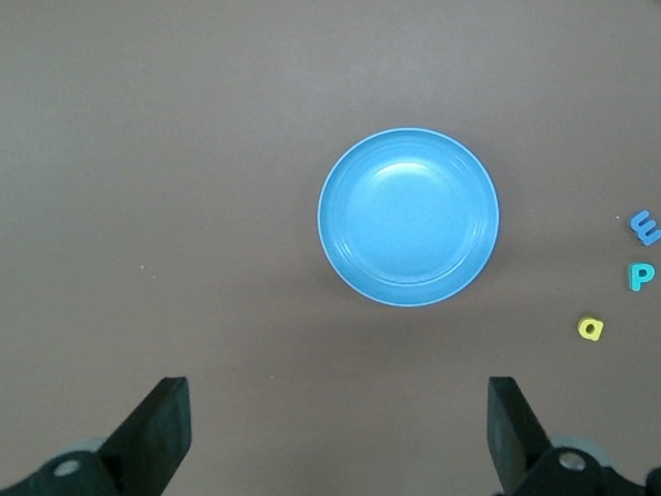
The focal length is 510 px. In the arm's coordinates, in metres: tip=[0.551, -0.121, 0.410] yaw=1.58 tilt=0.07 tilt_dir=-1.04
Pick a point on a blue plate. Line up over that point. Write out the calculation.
Blue plate: pixel (408, 201)
Spot straight below the gripper: (385, 208)
Error right in the picture ≈ 0.026 m
Error up in the picture ≈ 0.007 m
Picture right, in the arm's axes = (cos(yaw), sin(yaw)) = (cos(1.58), sin(1.58)) = (-0.009, 1.000)
Picture up, in the arm's axes = (-sin(yaw), cos(yaw)) = (-1.000, -0.009)
Move = error right × picture right + error up × picture up = 0.026 × (-0.009, 1.000) + 0.007 × (-1.000, -0.009) = (-0.007, 0.026) m
Target = tip + move = (0.551, -0.121) + (-0.007, 0.026) = (0.544, -0.095) m
Length of the move = √((-0.007)² + 0.026²) = 0.027 m
Already lined up (within 0.02 m)? 0.027 ≥ 0.02, so no
